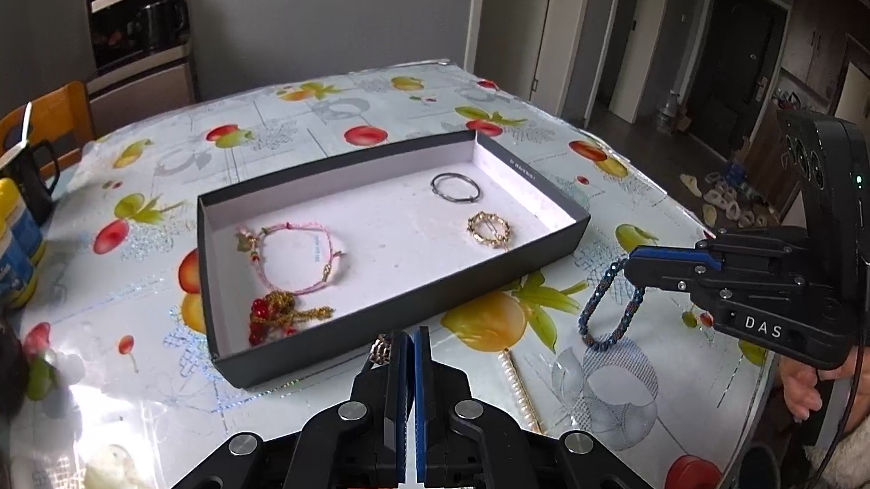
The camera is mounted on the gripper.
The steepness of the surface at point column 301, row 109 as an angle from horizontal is 0 deg.
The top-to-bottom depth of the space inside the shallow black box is 0.036 m.
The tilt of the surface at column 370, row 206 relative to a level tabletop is 1 deg.
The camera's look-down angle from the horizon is 43 deg.
